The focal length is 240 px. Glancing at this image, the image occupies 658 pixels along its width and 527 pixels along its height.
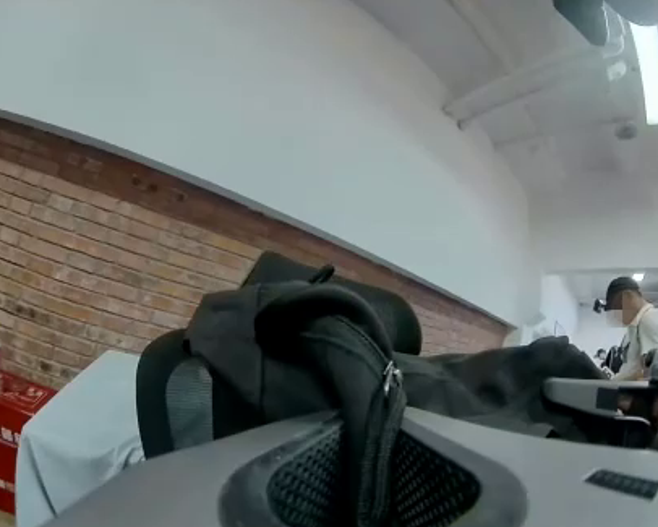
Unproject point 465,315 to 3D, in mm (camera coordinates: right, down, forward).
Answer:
(1084, 401, 1727)

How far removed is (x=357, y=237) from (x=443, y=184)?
80.1 centimetres

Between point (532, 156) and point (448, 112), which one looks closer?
point (448, 112)

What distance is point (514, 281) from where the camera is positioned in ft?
6.541

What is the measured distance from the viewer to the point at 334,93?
107.9 cm

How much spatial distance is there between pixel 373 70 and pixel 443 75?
75.6 centimetres

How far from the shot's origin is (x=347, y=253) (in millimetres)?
1220

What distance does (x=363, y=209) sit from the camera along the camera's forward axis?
1.133 metres

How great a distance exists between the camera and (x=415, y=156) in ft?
4.378

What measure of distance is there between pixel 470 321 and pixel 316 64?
6.681 ft

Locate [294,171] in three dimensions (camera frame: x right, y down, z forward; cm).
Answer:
(-14.3, -37.3, 97.1)

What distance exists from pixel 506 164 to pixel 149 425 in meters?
2.946

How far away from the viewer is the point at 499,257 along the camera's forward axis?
72.09 inches

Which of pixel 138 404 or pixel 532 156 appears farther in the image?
pixel 532 156

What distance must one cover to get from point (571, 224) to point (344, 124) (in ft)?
8.517

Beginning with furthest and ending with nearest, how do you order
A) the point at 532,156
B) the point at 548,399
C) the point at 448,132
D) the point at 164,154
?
1. the point at 532,156
2. the point at 448,132
3. the point at 164,154
4. the point at 548,399

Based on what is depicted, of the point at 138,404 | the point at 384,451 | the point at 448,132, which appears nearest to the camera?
the point at 384,451

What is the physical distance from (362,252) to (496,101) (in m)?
1.443

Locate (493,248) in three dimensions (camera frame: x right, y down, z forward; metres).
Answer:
(1.353, -0.147, 1.768)

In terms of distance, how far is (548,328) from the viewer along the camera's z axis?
223.9 centimetres

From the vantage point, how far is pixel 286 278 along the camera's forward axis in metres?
0.358

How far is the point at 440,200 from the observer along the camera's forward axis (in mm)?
1429

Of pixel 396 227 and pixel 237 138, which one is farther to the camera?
pixel 396 227
